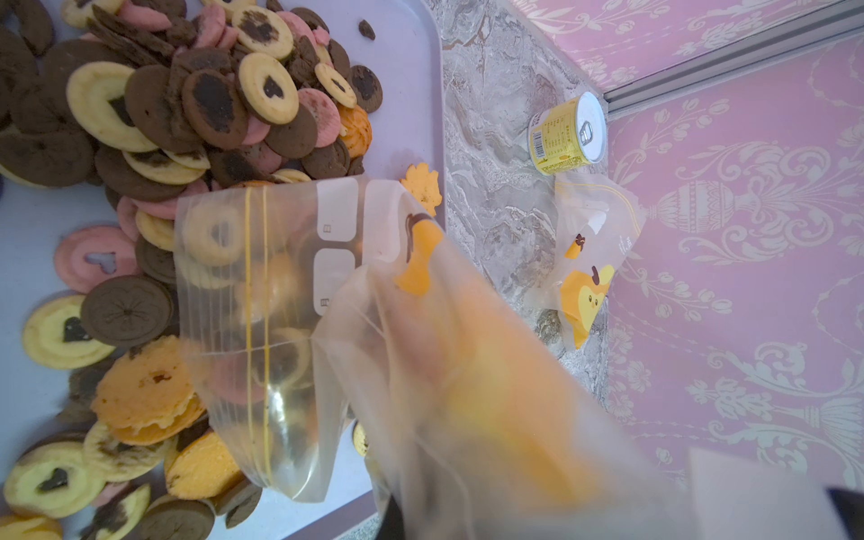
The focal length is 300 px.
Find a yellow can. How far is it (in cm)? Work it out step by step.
Location: (565, 130)
Opposite edges: (528, 143), (605, 123)
Size in the image = sqrt((605 - 528)^2 + (143 - 123)^2) = 80 px
Real size ≈ 9.3 cm
Depth = focal length * real size / size in the image = 300 * 9.3 / 80 = 34.9 cm
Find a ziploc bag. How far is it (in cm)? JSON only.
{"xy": [601, 216], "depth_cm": 36.7}
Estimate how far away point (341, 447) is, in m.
0.215
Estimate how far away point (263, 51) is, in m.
0.168
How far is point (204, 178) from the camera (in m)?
0.158
